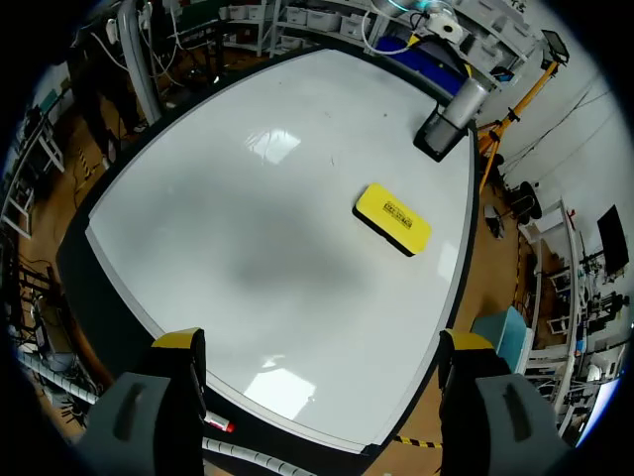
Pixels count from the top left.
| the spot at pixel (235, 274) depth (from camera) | 22.3cm |
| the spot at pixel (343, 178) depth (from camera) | 29.8cm |
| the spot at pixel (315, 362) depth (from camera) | 20.7cm |
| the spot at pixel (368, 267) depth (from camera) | 25.8cm |
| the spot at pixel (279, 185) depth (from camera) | 27.3cm |
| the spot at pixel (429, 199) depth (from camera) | 32.2cm |
